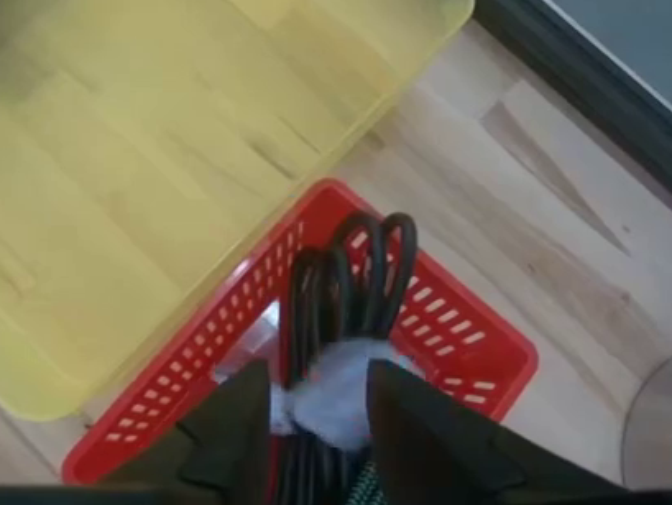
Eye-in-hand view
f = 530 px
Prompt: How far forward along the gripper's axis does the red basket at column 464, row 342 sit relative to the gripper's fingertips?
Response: around 11.3 cm

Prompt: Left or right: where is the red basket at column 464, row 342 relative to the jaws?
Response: right

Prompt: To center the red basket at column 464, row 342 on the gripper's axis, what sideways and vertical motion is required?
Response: right 7.4 cm and down 4.9 cm

